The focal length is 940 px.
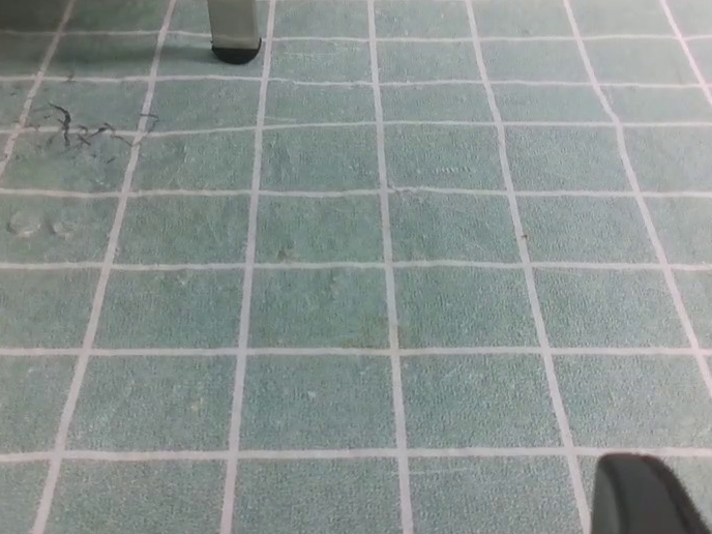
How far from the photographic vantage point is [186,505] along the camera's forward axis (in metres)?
0.236

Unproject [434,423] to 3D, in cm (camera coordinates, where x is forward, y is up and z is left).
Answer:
(25.5, -4.3, -2.1)

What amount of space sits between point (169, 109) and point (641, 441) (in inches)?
8.75

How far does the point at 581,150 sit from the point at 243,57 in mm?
149

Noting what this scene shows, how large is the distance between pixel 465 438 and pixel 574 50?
21.6 cm

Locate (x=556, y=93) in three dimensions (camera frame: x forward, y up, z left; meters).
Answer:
(0.380, 0.069, -0.080)

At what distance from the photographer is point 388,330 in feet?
0.921

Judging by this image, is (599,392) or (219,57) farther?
(219,57)

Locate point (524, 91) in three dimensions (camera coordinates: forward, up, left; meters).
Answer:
(0.380, 0.070, -0.067)

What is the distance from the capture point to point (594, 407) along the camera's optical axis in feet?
0.851

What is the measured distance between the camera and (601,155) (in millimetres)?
349

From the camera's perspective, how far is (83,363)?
0.901 feet

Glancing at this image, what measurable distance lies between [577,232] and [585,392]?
71 millimetres

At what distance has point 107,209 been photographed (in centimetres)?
32.8

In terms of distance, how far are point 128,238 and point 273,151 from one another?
0.065 meters

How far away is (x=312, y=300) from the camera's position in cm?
29.1

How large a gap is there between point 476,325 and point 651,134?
0.127 m

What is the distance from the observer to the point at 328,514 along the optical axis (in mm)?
233

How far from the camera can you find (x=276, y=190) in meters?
0.331

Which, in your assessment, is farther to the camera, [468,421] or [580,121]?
[580,121]

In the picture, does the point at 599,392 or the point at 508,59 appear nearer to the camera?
the point at 599,392
